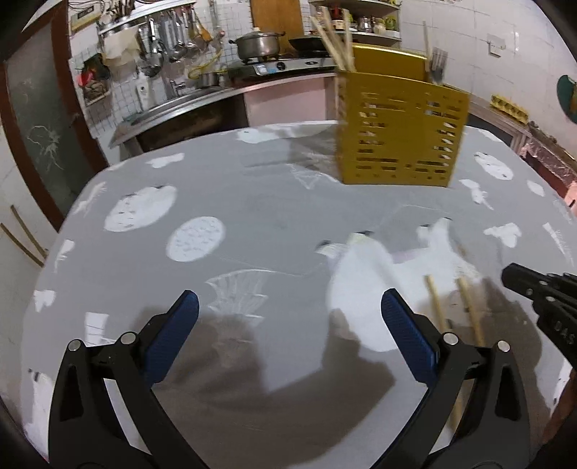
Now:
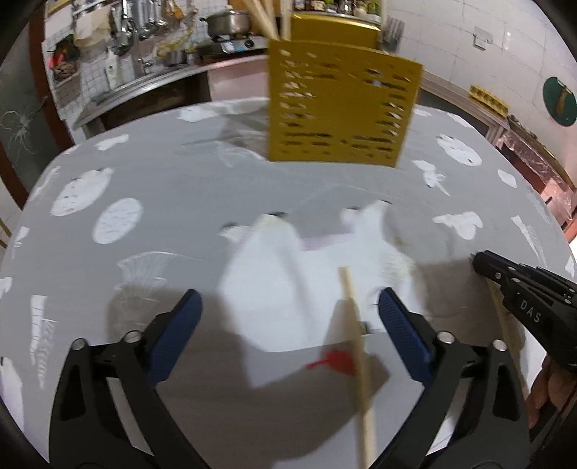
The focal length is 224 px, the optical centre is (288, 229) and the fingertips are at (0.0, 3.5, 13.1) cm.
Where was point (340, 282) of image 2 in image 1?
[427, 288]
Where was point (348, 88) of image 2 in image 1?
[411, 118]
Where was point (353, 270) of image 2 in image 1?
[434, 277]
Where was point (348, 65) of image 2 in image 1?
[411, 96]
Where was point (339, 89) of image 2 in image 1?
[404, 118]
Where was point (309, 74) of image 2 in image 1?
[377, 104]
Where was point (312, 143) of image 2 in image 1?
[381, 168]
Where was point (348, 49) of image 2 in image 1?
[411, 82]
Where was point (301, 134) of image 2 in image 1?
[371, 159]
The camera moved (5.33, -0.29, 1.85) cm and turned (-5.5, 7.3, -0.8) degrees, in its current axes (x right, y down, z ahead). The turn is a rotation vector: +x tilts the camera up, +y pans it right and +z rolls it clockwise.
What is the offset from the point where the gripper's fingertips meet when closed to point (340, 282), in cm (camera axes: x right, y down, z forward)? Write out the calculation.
Same point in image 1: (427, 288)
Lens distortion: too large to triangulate
Estimated depth ≈ 14.5 cm
Right of the camera ≈ 3.5 cm
Down from the camera ≈ 3.5 cm
Offset = (right, down, depth) − fingertips = (3.5, 3.5, 14.5) − (0.0, 3.5, 13.1) = (3.5, 0.0, 1.4) cm
Between the fingers? maybe
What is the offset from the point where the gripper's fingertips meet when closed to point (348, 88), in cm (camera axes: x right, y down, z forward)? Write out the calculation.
Same point in image 1: (411, 118)
Lens distortion: too large to triangulate
Estimated depth ≈ 17.0 cm
Right of the camera ≈ 5.5 cm
Down from the camera ≈ -12.9 cm
Offset = (right, down, depth) − fingertips = (5.5, -12.9, 17.0) − (0.0, 3.5, 13.1) = (5.5, -16.4, 3.9) cm
Between the fingers? no
